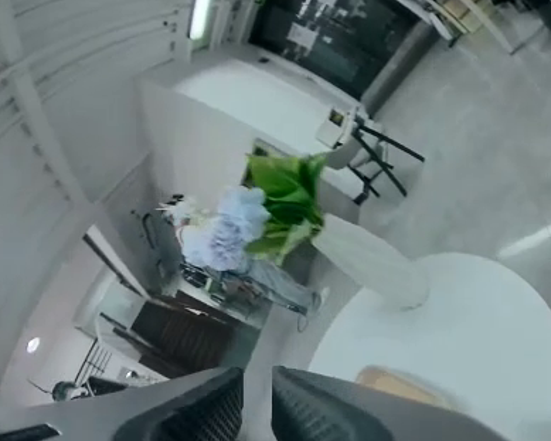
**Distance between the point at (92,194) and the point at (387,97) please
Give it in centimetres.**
~551 centimetres

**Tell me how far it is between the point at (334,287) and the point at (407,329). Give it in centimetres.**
My estimate is 209 centimetres.

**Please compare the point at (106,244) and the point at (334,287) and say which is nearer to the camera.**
The point at (334,287) is nearer.

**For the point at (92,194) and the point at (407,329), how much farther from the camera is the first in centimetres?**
211 centimetres.

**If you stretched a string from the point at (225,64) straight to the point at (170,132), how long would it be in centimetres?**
About 151 centimetres, straight-line.

